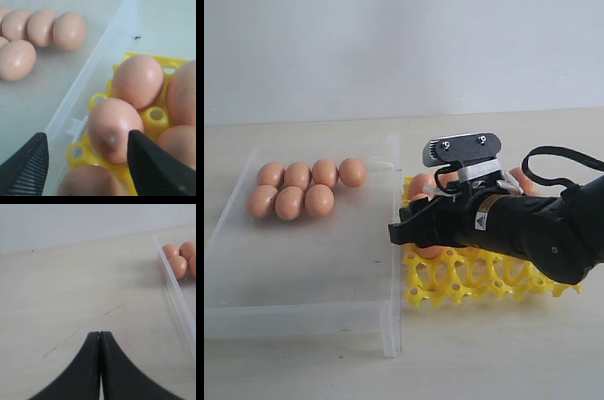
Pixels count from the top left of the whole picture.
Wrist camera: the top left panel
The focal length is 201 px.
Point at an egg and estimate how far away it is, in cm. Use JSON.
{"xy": [113, 128], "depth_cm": 13.6}
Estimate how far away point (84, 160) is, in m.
0.150
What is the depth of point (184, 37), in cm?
26.3
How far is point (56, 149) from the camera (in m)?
0.205
